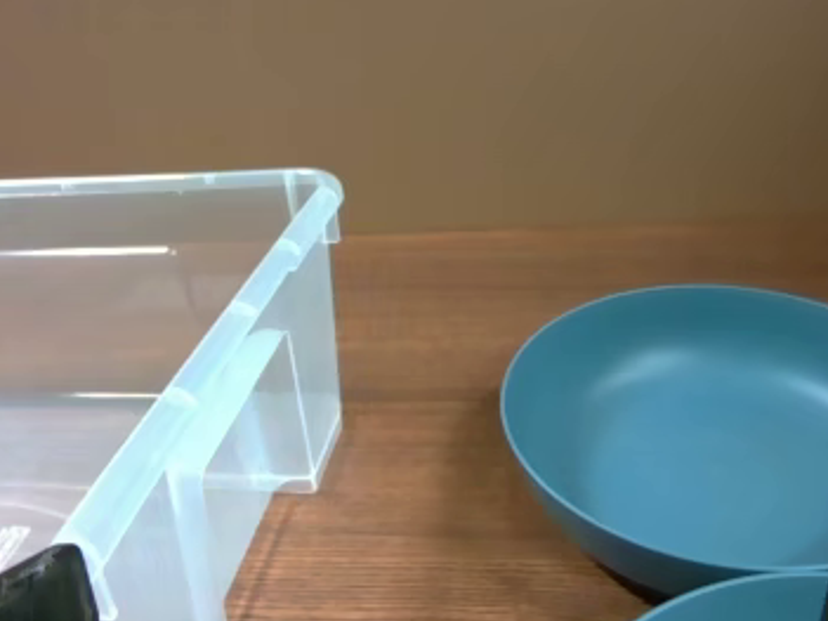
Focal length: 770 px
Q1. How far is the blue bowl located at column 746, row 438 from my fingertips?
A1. 320 millimetres

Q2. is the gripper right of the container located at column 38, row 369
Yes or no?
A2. yes

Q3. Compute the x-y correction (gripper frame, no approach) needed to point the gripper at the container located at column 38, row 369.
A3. 260 millimetres to the left and 149 millimetres down

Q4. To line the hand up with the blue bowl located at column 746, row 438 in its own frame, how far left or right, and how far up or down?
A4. 133 millimetres to the right and 149 millimetres down

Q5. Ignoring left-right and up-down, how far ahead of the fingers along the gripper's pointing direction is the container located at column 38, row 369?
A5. 316 millimetres

